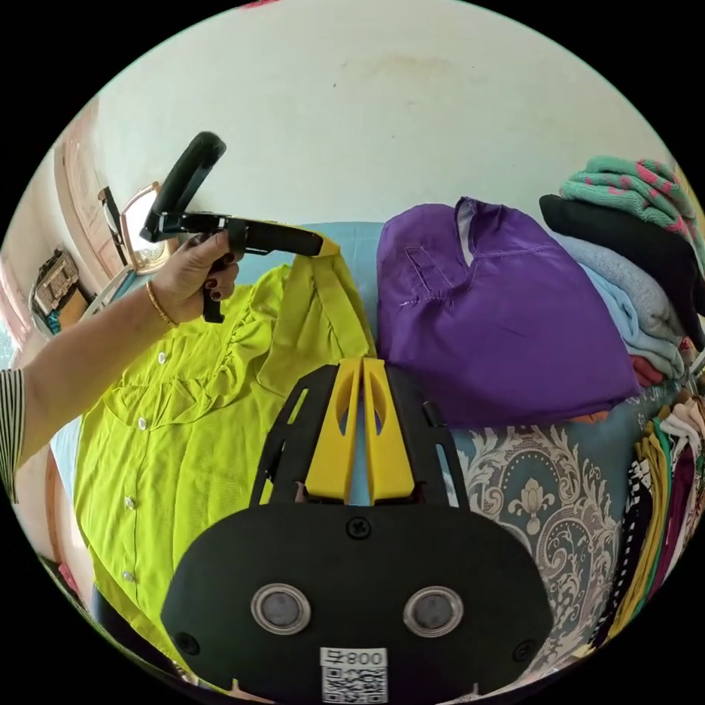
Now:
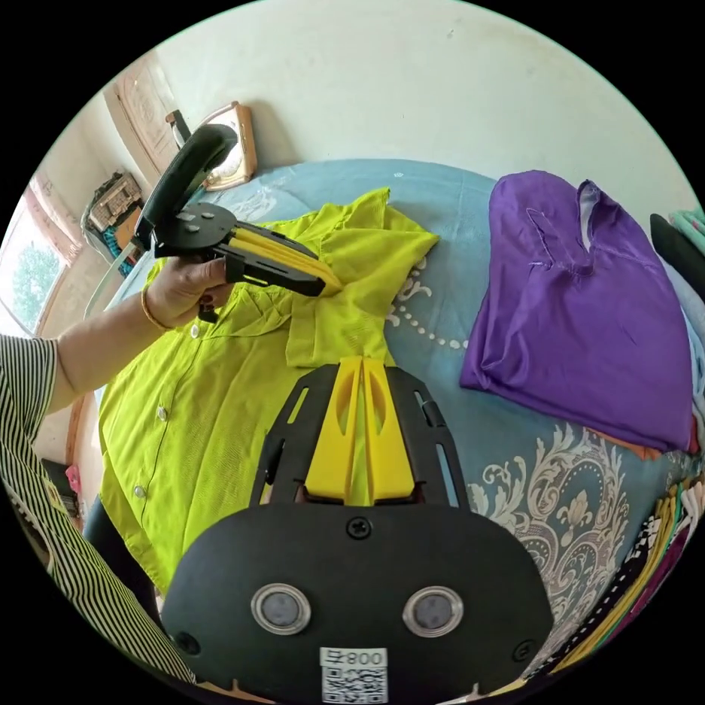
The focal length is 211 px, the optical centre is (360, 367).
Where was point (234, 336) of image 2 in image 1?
[174, 425]
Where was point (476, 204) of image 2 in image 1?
[368, 255]
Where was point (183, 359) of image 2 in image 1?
[136, 451]
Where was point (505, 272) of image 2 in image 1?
[387, 317]
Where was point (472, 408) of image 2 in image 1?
hidden
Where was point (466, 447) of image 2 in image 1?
hidden
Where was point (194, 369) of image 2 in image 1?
[147, 460]
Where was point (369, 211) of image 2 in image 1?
[269, 289]
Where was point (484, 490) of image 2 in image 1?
hidden
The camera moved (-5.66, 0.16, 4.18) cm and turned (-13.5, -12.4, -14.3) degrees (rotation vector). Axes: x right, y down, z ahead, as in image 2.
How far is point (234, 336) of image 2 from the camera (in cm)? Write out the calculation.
Same point in image 1: (174, 425)
Lens distortion: too large to triangulate
Depth by eye ≈ 27.8 cm
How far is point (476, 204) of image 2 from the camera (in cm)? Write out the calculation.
Same point in image 1: (368, 255)
Lens distortion: too large to triangulate
Depth by eye ≈ 32.8 cm
